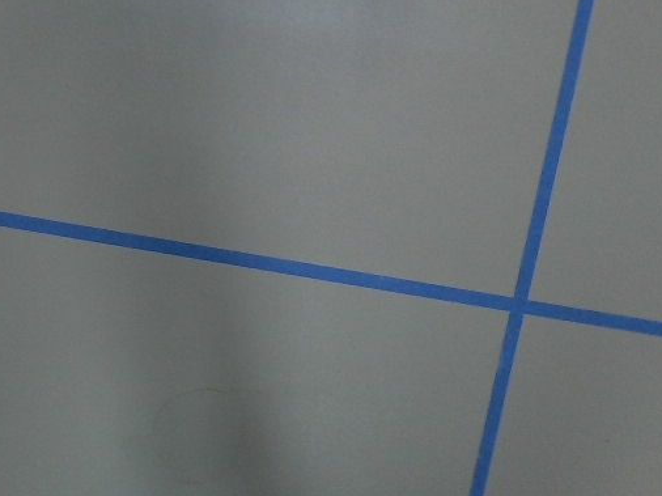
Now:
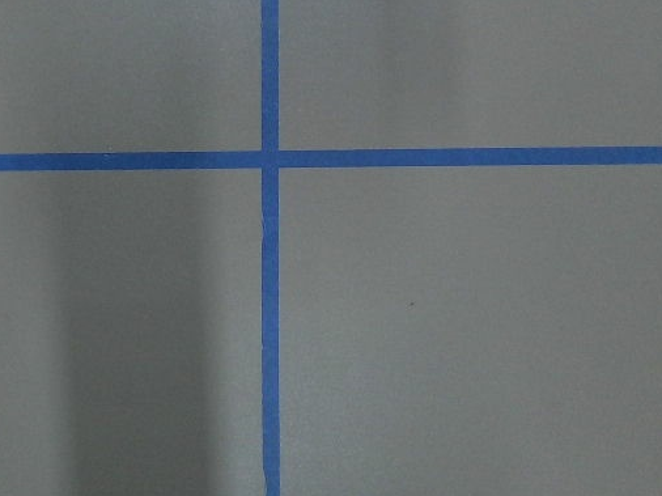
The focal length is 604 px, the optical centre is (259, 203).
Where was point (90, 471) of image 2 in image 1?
out of view
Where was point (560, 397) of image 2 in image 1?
out of view
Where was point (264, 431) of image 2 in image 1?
out of view
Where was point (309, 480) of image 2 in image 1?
out of view
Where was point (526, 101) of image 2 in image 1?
out of view
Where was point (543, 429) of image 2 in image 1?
out of view
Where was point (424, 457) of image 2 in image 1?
out of view
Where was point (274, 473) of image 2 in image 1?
out of view
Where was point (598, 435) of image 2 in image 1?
out of view
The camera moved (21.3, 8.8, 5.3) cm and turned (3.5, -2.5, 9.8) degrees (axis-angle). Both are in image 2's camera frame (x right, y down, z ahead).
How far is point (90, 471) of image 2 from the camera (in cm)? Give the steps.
Match in image 1: out of view, so can't triangulate
Depth ~ 36.0 cm
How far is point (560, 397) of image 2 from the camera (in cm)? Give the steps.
Match in image 1: out of view, so can't triangulate
Depth ~ 34.8 cm
